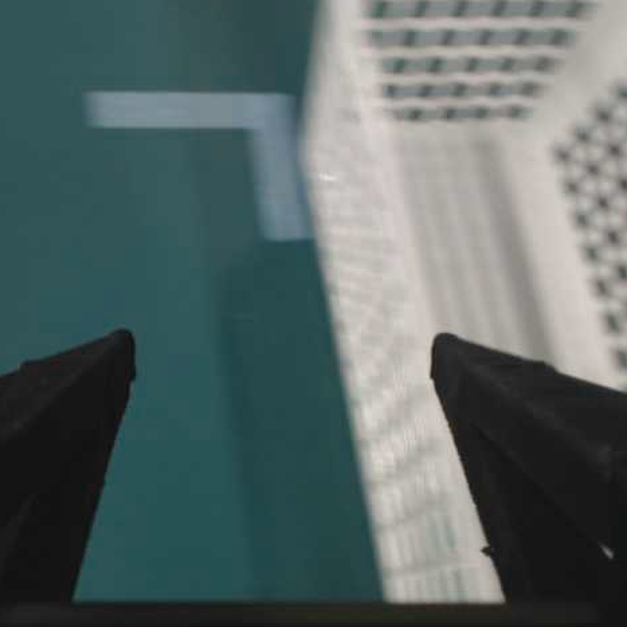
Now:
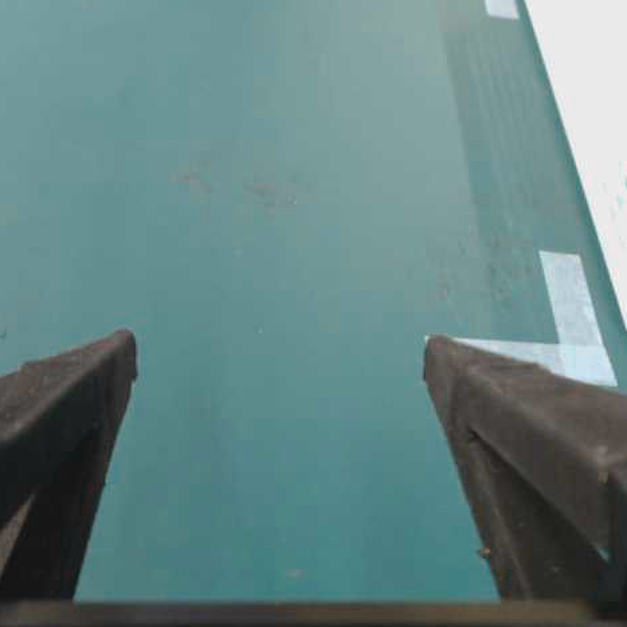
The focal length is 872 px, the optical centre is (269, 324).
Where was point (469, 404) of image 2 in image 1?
on the gripper
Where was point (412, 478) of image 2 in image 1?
out of view
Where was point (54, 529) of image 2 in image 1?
on the gripper
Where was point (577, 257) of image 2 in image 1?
out of view
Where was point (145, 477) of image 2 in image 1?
out of view
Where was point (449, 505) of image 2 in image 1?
out of view
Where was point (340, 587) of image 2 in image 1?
out of view
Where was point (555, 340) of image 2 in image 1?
out of view
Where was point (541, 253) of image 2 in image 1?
out of view
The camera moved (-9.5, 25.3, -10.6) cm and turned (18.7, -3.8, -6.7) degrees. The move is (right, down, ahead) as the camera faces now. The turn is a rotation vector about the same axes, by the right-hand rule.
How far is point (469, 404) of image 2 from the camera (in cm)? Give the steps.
Match in image 1: it moves with the camera, so can't triangulate
Depth ≈ 13.4 cm
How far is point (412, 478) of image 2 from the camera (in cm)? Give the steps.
Match in image 1: out of view, so can't triangulate
Depth ≈ 28.6 cm
